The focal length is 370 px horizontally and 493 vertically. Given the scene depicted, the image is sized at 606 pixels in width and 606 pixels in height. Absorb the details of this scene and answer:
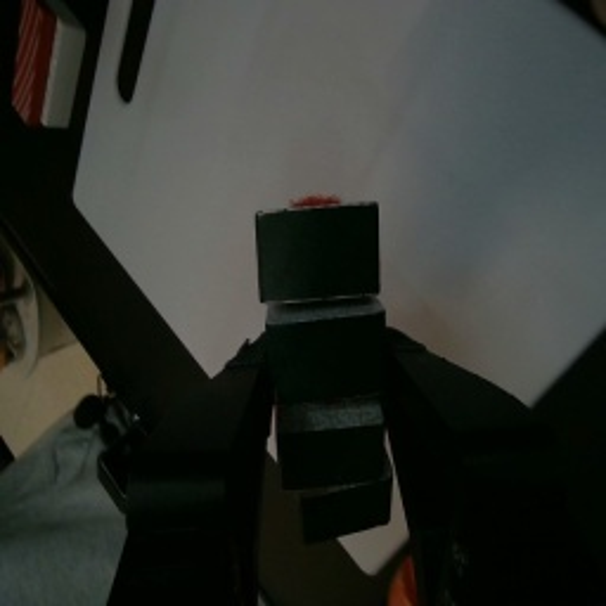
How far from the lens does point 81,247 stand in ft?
1.232

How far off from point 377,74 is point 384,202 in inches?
2.13

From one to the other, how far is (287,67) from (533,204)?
0.156 metres

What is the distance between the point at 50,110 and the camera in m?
0.345

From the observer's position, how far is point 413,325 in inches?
9.15

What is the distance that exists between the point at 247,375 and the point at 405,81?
0.533 feet

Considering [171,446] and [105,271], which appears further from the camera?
[105,271]

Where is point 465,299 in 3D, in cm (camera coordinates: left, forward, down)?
(-9.2, 21.3, -0.2)

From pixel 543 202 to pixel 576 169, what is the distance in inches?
0.68

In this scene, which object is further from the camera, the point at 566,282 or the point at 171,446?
the point at 566,282

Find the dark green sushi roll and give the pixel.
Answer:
[320,256]

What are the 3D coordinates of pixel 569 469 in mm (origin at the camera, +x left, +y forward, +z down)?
(-150, 208, 71)

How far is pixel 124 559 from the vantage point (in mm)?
68

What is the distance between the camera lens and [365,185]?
0.227 meters

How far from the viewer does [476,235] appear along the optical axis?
0.206 metres

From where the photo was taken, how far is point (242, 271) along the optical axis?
11.15 inches

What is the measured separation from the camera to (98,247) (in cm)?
36.4

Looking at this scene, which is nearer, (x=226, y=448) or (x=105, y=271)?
(x=226, y=448)
